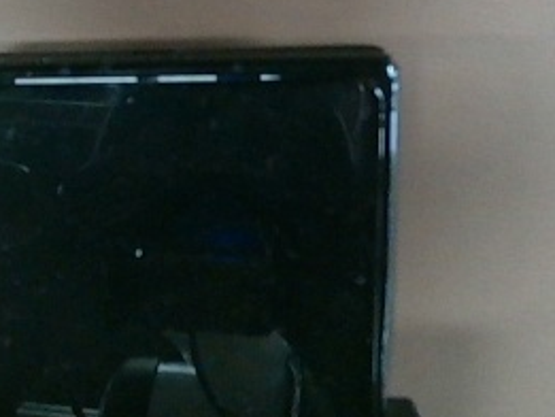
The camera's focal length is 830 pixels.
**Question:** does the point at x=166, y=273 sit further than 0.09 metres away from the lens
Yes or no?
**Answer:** yes

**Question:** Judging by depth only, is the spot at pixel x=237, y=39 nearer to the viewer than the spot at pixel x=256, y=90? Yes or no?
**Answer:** no

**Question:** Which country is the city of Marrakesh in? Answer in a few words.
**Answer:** Morocco

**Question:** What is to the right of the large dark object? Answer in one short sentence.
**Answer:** A plain tan surface is to the right of the dark object.

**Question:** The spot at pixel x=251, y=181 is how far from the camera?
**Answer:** 0.12 metres

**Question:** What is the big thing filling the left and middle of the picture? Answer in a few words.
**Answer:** a glossy black object with rounded corner

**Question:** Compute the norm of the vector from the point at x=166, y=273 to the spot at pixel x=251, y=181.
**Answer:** 0.02 metres

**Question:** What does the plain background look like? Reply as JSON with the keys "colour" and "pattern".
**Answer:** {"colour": "tan", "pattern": "plain"}

